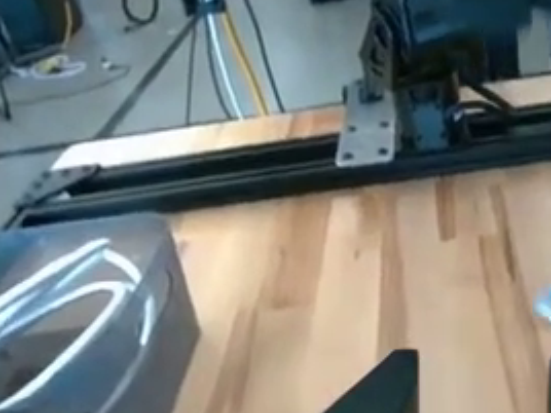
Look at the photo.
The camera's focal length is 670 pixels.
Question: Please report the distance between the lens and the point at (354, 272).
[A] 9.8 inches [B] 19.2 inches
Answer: [B] 19.2 inches

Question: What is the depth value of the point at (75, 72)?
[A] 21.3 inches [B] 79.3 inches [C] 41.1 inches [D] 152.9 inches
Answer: [D] 152.9 inches

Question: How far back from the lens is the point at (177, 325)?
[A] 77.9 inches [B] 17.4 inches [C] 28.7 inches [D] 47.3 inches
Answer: [B] 17.4 inches

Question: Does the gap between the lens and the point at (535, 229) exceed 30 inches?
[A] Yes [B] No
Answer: [B] No

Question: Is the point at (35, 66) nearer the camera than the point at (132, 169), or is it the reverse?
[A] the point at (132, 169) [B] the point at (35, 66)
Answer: [A] the point at (132, 169)

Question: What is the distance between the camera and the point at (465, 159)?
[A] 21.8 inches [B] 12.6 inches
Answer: [A] 21.8 inches

